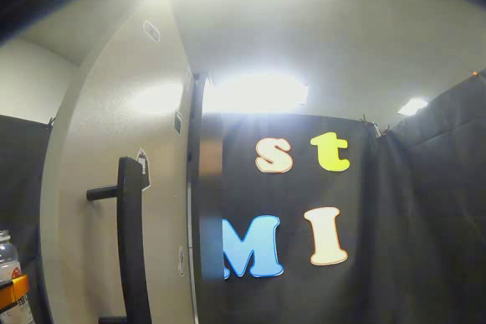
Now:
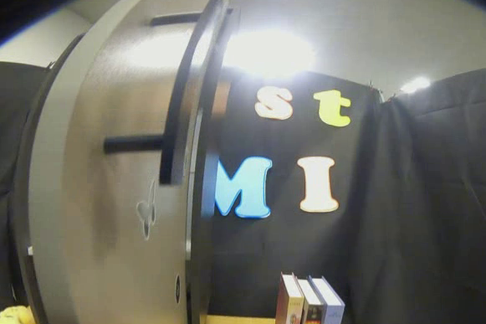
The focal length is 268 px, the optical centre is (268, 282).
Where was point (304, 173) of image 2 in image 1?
[311, 226]
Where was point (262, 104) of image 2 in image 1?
[262, 158]
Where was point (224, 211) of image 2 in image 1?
[239, 273]
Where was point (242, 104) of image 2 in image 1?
[242, 161]
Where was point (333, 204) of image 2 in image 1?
[342, 255]
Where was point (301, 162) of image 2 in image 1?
[307, 215]
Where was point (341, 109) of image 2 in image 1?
[339, 152]
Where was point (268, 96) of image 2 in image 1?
[267, 149]
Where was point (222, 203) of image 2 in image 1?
[236, 265]
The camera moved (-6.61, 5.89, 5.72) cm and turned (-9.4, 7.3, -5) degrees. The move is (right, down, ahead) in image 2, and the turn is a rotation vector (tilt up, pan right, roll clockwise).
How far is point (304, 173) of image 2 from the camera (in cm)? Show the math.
In image 1: (311, 226)
Lens distortion: too large to triangulate
Depth ≈ 94.0 cm
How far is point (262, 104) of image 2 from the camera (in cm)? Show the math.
In image 1: (262, 158)
Lens distortion: too large to triangulate
Depth ≈ 89.3 cm
